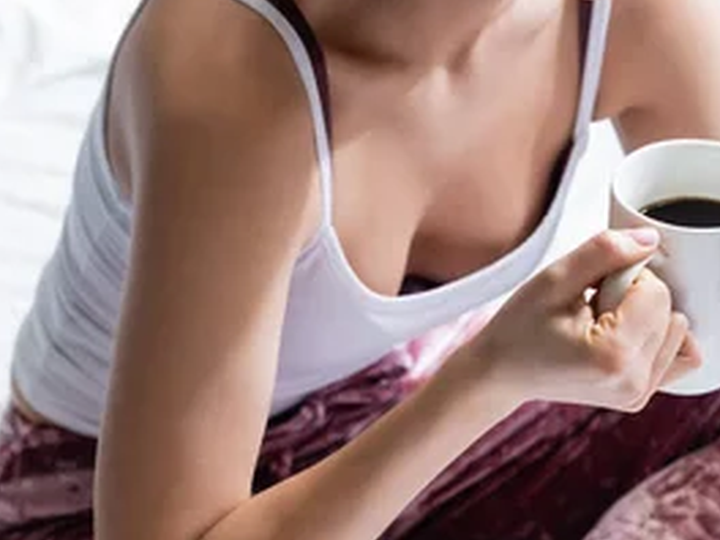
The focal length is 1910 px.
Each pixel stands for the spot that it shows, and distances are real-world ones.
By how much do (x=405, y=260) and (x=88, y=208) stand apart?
21 cm

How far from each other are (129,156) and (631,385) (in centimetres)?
33

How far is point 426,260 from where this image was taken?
50.9 inches

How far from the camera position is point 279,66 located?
1087mm

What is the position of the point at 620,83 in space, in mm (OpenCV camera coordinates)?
(179, -128, 1322)

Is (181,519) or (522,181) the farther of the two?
(522,181)

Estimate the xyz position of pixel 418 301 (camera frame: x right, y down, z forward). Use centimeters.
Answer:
(4, 2, 121)

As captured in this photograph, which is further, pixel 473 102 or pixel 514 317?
pixel 473 102

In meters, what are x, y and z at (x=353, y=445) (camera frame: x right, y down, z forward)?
(0.00, 0.10, 1.10)

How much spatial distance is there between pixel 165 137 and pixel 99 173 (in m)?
0.13

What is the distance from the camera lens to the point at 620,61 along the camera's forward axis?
1.31 metres

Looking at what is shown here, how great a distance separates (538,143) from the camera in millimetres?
1297

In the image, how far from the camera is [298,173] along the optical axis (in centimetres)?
109

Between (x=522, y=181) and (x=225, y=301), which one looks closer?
(x=225, y=301)

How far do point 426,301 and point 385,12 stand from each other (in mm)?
185

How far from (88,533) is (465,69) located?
0.40 m

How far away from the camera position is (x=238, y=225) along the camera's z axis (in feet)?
3.48

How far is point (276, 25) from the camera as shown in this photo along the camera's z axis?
1087 millimetres

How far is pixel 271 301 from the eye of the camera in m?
1.08

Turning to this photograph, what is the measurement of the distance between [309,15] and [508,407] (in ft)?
0.85

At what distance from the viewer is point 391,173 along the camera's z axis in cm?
121
